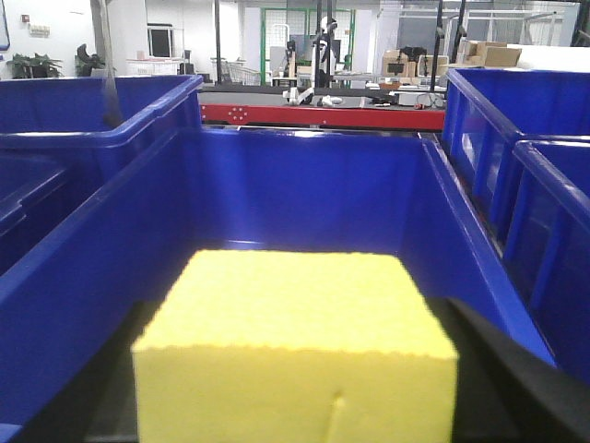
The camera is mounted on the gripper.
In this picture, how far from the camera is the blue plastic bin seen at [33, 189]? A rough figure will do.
18in
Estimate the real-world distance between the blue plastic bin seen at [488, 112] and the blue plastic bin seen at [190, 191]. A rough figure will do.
18in
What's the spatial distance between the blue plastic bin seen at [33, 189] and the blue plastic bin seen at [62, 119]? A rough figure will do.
17in
